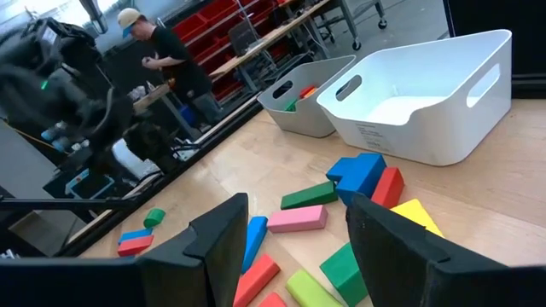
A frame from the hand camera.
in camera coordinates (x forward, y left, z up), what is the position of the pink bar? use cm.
(32.5, -3.3, -7.4)

